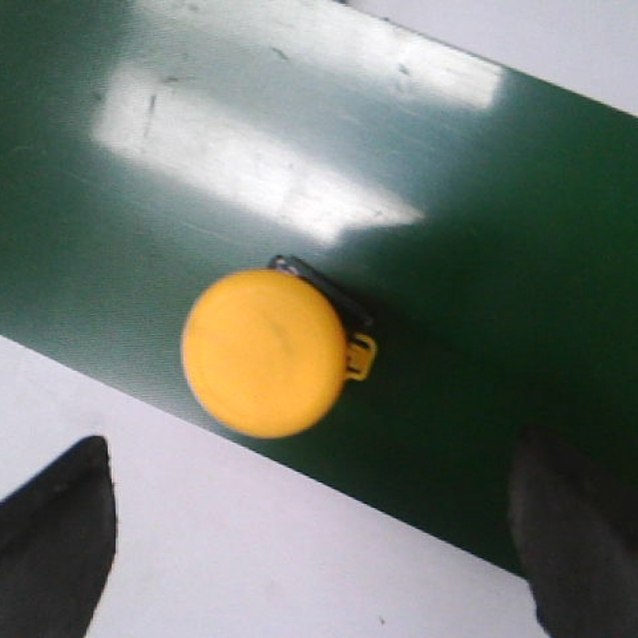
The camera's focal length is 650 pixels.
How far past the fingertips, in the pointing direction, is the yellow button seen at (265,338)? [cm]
~4.6 centimetres

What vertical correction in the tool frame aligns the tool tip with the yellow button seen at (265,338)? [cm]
up by 0.8 centimetres

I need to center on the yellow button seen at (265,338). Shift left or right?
left

